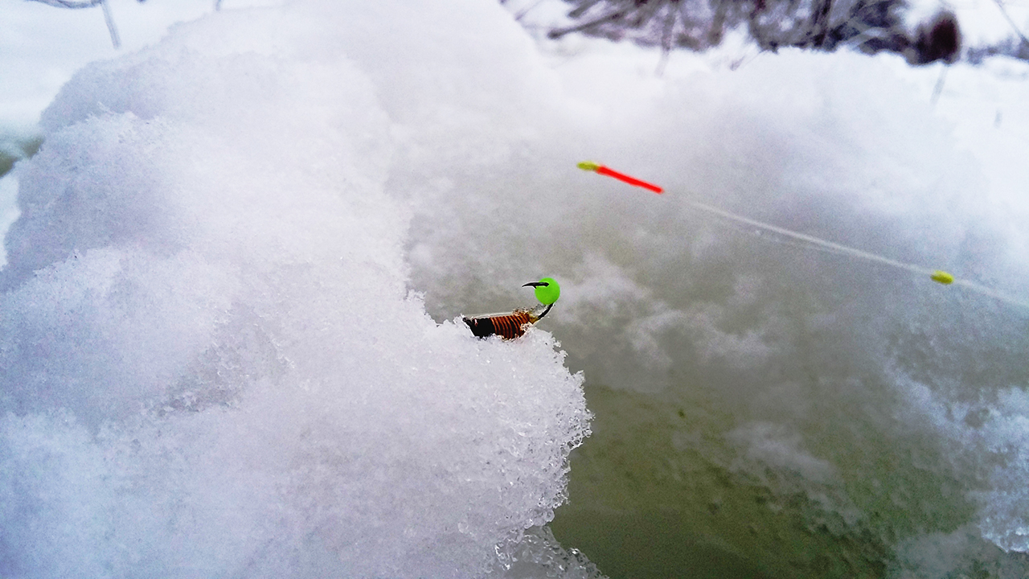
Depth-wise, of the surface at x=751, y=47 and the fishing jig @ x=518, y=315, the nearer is the fishing jig @ x=518, y=315.
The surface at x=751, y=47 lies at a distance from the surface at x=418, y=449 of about 9 centimetres.
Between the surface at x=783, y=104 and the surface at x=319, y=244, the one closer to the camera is the surface at x=319, y=244.
